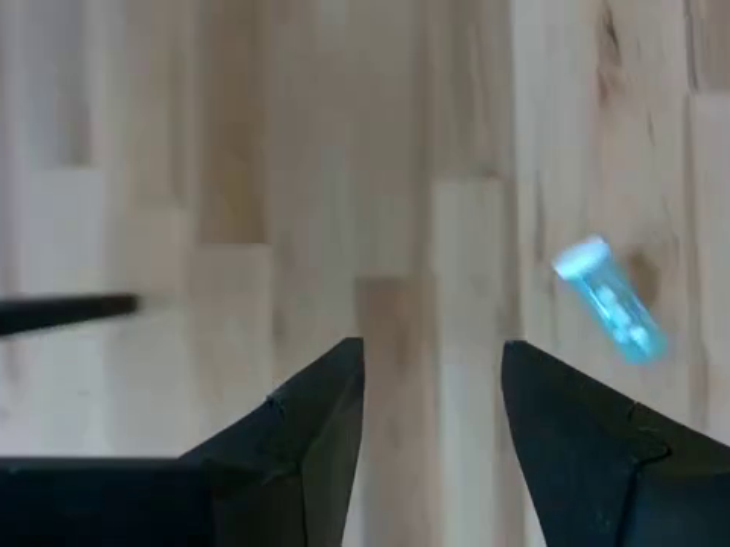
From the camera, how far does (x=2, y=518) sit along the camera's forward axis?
36 millimetres

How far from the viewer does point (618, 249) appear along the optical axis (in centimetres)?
24.9

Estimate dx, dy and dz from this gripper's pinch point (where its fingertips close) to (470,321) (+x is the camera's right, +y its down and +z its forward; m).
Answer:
(0.038, 0.005, 0.146)

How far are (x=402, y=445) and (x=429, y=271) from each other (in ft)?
0.304

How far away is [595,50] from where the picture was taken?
0.249 metres

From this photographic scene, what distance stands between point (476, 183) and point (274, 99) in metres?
0.114

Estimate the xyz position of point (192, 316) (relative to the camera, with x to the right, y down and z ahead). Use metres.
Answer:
(-0.090, 0.023, 0.263)

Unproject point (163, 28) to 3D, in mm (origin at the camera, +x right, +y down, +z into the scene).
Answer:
(-105, -128, 263)

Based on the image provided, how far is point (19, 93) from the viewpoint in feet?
0.879

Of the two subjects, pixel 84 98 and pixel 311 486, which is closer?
pixel 311 486

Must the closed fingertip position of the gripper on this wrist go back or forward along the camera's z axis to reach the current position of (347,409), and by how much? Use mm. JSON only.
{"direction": "back", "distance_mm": 29}

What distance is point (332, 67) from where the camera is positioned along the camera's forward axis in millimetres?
258

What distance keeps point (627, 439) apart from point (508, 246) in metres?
0.199

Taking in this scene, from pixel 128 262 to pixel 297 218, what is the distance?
0.091 metres

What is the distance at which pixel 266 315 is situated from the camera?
0.261 metres

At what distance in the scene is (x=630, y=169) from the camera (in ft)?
0.815

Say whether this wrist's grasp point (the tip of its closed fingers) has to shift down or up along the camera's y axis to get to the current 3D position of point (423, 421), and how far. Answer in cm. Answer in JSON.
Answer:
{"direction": "down", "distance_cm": 5.8}

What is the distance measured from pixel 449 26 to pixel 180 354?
0.727 ft

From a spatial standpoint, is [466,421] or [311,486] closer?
[311,486]

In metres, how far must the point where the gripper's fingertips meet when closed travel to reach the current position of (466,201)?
0.160

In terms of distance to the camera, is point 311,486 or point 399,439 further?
point 399,439

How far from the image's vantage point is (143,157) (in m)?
0.264

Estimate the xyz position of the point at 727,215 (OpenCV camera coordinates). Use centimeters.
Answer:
(19.1, -3.1, 24.5)

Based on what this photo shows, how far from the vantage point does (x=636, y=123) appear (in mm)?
248

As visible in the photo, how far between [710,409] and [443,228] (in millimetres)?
171
